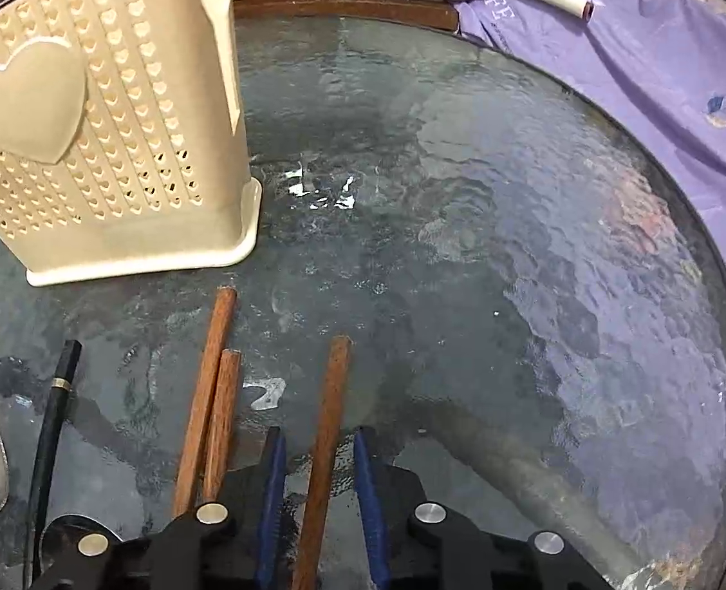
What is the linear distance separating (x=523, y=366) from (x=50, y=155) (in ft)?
0.667

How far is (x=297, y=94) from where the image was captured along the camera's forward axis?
285 millimetres

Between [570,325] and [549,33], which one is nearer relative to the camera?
[570,325]

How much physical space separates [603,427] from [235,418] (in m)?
0.148

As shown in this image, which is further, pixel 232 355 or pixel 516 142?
pixel 516 142

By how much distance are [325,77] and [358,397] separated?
283mm

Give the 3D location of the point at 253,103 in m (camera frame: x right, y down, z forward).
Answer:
(-0.080, -0.151, 0.276)

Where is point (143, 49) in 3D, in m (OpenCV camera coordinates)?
(-0.062, -0.076, 0.088)

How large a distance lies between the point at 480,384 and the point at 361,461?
0.065 m

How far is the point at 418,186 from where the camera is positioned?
21.5 centimetres

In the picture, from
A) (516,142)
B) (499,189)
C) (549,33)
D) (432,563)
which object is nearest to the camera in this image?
(432,563)

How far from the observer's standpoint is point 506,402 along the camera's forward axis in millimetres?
142

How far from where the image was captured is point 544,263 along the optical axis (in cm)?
18.7

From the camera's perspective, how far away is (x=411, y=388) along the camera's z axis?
0.144 meters

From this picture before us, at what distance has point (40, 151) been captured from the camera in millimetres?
104

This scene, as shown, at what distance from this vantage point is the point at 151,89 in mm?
101

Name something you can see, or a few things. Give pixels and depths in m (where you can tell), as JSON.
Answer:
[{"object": "purple flowered cloth", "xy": [704, 133]}, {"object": "black chopstick", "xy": [51, 429], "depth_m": 0.115}, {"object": "cream utensil holder", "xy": [73, 107], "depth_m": 0.095}]

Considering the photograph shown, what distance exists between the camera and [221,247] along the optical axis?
0.549ft
